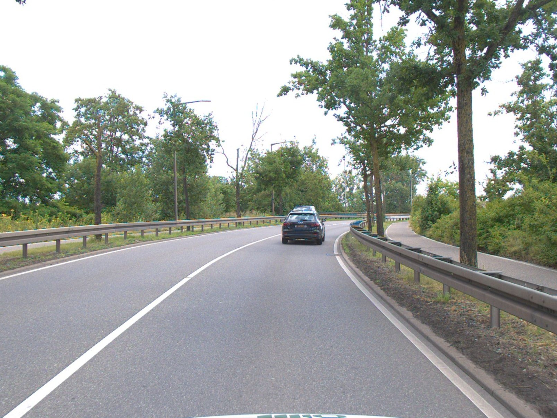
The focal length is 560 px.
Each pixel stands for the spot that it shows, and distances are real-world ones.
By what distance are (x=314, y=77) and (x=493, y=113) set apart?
7.04 metres

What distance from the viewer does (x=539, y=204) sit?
16.3 meters

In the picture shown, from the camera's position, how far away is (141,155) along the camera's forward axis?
6047cm

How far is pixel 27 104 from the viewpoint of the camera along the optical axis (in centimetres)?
3512

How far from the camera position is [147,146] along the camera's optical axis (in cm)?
5904

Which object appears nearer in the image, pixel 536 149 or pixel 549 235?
pixel 549 235

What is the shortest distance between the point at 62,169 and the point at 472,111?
33.9 metres

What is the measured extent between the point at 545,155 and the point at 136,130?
4784 centimetres

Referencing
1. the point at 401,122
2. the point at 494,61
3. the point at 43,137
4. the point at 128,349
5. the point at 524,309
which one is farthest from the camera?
the point at 43,137

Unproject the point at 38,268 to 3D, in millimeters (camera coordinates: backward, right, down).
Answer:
(-13137, -5630, 1326)

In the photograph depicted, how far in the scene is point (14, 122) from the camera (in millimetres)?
34444

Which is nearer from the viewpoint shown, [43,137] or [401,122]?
[401,122]

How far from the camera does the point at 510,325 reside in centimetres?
707

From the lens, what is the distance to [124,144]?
61.3 metres

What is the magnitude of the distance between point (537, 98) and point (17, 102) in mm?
29292

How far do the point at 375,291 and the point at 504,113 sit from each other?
41.0 feet

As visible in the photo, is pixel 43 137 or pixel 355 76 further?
pixel 43 137

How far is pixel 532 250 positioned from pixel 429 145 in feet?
25.2

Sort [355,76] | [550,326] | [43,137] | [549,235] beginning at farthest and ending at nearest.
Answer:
1. [43,137]
2. [355,76]
3. [549,235]
4. [550,326]

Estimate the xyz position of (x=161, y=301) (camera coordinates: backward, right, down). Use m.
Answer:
(-8.98, -1.88, 1.40)

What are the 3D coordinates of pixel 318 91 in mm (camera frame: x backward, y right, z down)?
(-22315, 1566, -4461)

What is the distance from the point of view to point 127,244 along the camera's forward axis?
20.6 meters

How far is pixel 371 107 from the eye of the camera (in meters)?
21.4
